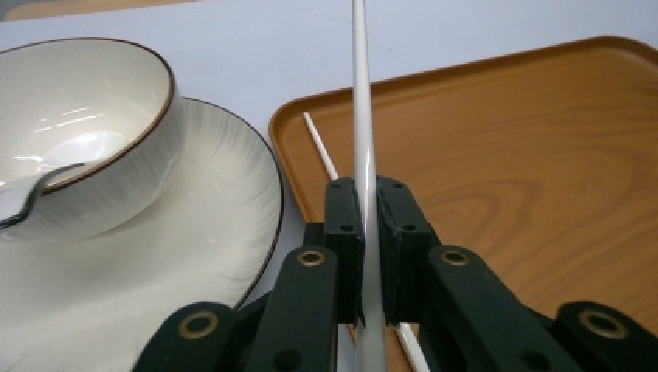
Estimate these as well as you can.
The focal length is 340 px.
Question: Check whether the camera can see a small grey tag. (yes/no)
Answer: no

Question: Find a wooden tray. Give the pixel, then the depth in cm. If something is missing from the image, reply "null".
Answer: [505, 155], 24 cm

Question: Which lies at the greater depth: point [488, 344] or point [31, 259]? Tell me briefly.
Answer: point [31, 259]

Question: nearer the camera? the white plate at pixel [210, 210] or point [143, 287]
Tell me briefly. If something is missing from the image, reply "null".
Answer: Point [143, 287].

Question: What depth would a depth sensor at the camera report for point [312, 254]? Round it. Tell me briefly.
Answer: I'd estimate 7 cm.

